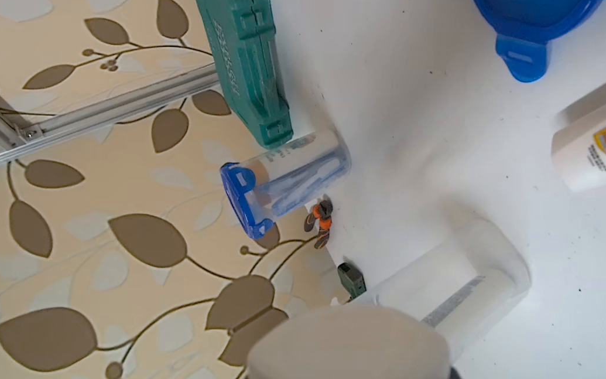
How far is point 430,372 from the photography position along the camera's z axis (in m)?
0.073

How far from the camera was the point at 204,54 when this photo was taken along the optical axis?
80.1 centimetres

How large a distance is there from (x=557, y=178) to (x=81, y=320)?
2.514 ft

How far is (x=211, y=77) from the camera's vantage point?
2.774 ft

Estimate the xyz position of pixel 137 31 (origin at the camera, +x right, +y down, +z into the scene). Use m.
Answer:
(-0.271, -0.248, 0.675)

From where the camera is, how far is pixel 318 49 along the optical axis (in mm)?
437

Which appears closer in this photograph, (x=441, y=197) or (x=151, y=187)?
(x=441, y=197)

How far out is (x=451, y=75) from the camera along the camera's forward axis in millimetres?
270

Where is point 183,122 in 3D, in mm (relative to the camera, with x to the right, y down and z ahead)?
(-244, -133, 847)

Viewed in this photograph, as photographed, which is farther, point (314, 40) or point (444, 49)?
point (314, 40)

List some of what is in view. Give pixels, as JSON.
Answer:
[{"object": "white bottle", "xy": [349, 374]}]

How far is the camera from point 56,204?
76.9cm

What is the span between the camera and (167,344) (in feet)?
2.454

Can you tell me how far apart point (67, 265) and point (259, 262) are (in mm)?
335

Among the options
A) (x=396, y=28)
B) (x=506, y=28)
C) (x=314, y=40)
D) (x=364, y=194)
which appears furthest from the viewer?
(x=364, y=194)

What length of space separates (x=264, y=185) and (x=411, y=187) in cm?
16.8

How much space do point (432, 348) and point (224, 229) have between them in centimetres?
75.3

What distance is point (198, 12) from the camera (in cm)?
69.8
